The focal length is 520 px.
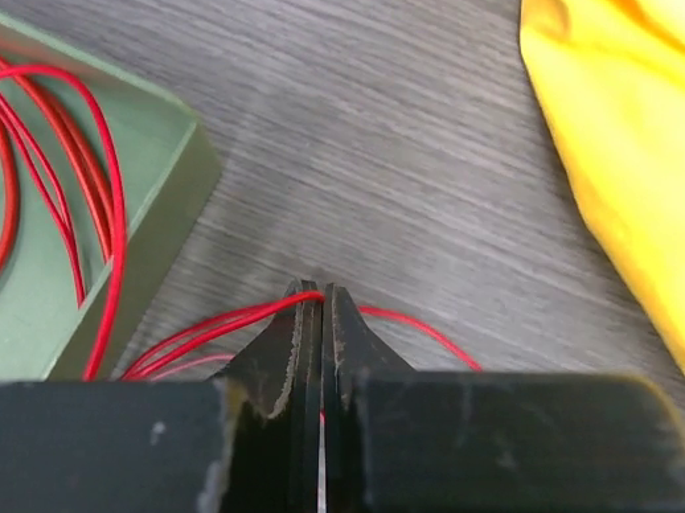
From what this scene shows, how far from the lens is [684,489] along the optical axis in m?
0.030

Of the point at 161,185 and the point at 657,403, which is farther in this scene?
the point at 161,185

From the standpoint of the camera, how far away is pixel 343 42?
0.160 meters

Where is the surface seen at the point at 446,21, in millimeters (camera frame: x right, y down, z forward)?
(33, -75, 164)

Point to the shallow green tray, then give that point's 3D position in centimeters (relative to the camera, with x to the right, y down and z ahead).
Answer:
[159, 247], at (-4.5, -0.2, 12.7)

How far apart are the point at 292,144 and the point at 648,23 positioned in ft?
0.330

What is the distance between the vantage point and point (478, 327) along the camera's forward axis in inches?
6.43

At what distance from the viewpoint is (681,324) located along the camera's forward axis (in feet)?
0.459

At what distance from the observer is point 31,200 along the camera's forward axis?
0.488 ft

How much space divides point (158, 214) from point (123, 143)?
5.2cm

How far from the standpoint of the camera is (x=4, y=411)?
0.105 ft

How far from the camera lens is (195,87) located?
15.5 cm

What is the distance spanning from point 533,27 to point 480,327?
3.73 inches

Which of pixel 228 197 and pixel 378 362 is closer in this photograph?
pixel 378 362

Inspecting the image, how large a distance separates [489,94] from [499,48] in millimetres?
16

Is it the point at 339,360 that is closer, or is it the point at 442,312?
the point at 339,360

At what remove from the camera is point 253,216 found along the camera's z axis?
0.156 metres

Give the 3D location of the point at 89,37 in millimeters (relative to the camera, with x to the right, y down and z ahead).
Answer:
(-77, -66, 152)

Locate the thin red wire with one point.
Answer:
[212,328]
